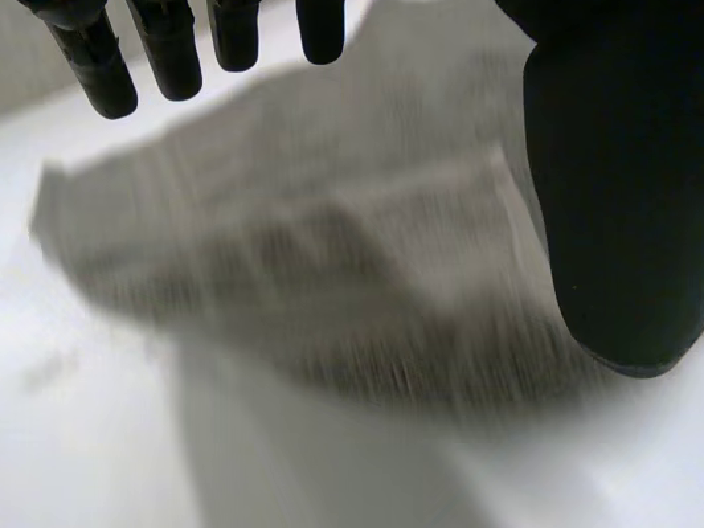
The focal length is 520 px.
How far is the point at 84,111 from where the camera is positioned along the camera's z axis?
0.588 m

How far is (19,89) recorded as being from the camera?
64.2cm

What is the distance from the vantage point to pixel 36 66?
63.8 cm

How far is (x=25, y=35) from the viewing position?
61.9cm

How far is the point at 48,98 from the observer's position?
0.659m

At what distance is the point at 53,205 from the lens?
0.458m

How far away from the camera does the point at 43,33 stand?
0.625 m
